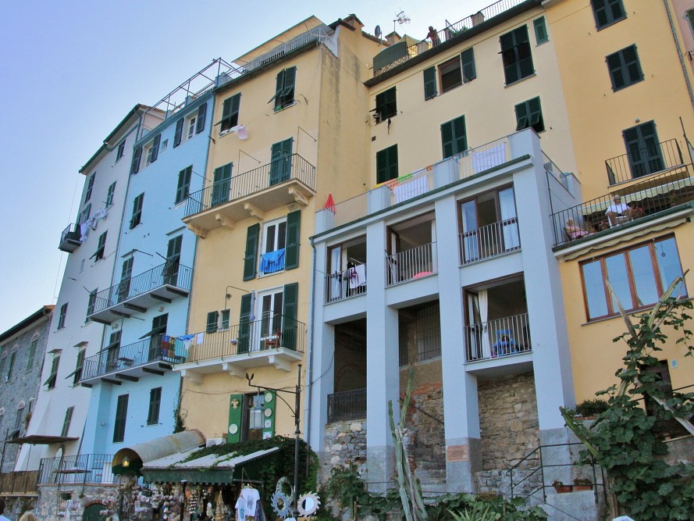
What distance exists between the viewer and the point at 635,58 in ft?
59.5

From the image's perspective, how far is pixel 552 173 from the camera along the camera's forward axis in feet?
54.6

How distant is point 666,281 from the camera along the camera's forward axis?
1343 cm

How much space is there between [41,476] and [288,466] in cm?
1361

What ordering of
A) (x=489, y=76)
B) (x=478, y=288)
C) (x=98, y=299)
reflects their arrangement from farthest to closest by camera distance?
(x=98, y=299), (x=489, y=76), (x=478, y=288)

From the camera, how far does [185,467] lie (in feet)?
56.0

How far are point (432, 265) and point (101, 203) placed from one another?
69.3 ft

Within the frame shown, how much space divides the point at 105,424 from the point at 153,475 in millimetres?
7194

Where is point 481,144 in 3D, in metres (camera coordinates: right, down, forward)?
(4.38, -3.79, 20.48)

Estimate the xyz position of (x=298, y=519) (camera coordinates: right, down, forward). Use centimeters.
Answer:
(-125, 665, 1613)

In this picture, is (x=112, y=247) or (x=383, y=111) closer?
(x=383, y=111)

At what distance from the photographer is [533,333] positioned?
568 inches

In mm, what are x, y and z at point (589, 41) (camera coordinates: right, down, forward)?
(7417, -6726, 19286)

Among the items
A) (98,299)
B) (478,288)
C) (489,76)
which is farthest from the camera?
(98,299)

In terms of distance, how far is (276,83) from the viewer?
2398 centimetres

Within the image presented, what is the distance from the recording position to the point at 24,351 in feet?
114

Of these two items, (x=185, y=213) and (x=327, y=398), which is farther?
(x=185, y=213)

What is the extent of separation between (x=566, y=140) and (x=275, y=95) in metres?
10.7

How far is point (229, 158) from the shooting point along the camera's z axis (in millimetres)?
24266

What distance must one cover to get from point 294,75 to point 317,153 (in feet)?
13.3

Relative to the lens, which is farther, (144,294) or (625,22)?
(144,294)

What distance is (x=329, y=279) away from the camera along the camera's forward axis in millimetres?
19700

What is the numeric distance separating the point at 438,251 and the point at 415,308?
2876 millimetres
